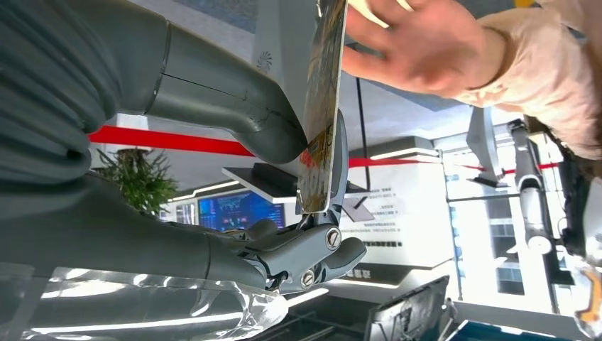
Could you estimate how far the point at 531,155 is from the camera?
60.49 inches

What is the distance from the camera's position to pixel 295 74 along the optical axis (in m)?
1.184

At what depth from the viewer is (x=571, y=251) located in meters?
1.393

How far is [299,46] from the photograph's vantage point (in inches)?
47.53

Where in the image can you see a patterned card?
(322, 106)

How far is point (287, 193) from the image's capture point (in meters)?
0.967
